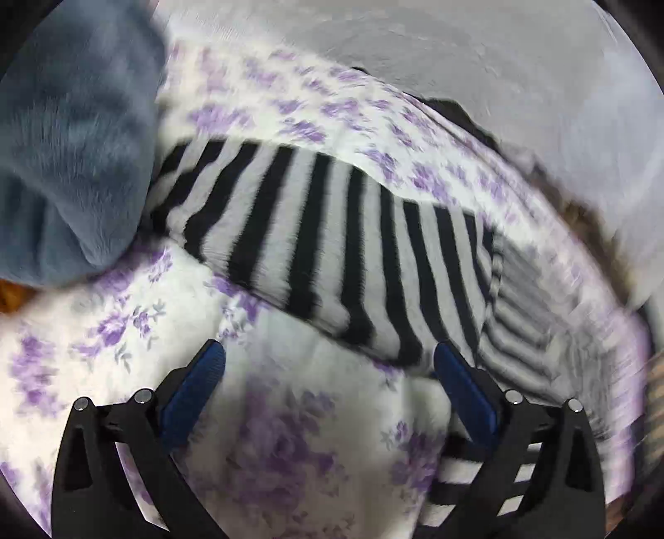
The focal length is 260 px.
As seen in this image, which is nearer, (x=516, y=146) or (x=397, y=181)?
(x=397, y=181)

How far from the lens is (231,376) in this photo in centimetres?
9.7

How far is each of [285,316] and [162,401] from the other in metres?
0.072

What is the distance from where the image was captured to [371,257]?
153 mm

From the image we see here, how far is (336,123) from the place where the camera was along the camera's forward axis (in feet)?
0.810

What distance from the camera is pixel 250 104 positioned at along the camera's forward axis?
234 millimetres

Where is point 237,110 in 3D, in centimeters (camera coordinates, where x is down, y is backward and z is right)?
(-17.3, -22.0, -9.6)

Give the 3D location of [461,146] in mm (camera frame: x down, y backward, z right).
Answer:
(-222, -367, 236)

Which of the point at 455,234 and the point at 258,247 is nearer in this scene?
the point at 258,247

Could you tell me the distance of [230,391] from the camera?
93 millimetres

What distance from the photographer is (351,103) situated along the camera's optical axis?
0.967ft

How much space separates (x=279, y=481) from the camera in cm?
8.1

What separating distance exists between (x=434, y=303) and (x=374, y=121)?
0.249 meters

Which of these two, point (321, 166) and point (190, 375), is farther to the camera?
point (321, 166)

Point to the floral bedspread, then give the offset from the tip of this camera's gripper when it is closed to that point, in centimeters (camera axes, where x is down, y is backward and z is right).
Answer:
(125,324), offset (-1.0, 4.0, -9.5)

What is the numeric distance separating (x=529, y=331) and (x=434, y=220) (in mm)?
144

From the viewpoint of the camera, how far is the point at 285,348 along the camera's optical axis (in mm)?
114

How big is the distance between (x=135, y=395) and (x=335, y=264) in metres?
0.113
